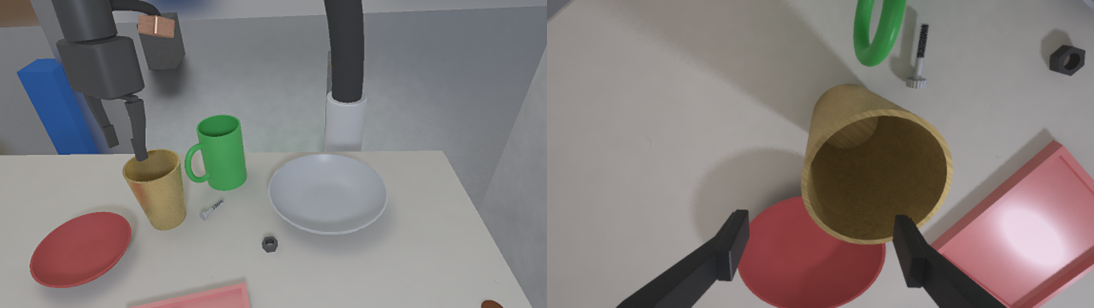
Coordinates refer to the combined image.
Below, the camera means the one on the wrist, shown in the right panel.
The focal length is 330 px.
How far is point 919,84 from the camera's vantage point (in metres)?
0.240

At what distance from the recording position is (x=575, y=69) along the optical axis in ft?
0.755

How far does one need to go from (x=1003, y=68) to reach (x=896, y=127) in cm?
10.4

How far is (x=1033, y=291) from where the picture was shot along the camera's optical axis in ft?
1.169

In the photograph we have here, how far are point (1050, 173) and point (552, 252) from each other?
1.447 feet

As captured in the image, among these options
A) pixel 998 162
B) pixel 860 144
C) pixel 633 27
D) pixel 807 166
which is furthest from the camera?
pixel 998 162

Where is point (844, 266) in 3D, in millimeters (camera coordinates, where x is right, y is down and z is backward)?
(22, 105, -313)

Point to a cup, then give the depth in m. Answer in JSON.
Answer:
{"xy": [871, 166], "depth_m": 0.239}

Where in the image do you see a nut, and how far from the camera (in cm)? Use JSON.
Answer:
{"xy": [1073, 61], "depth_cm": 25.2}

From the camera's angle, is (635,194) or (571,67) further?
(635,194)

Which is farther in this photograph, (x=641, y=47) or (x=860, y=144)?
(x=860, y=144)

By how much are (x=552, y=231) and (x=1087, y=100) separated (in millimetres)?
456

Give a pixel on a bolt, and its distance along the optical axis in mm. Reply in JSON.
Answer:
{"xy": [919, 61], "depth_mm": 237}

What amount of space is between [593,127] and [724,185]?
10.4 centimetres

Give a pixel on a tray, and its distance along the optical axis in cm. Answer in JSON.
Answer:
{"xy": [1028, 232], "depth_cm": 32.1}

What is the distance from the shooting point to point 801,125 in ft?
0.854

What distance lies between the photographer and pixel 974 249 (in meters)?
0.325

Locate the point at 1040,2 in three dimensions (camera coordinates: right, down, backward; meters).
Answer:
(0.156, -0.107, -0.237)

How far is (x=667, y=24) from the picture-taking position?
22.3 cm

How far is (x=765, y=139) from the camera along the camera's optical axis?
10.34 inches

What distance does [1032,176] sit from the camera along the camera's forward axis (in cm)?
28.4

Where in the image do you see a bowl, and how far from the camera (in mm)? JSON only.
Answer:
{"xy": [805, 261], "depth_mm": 312}
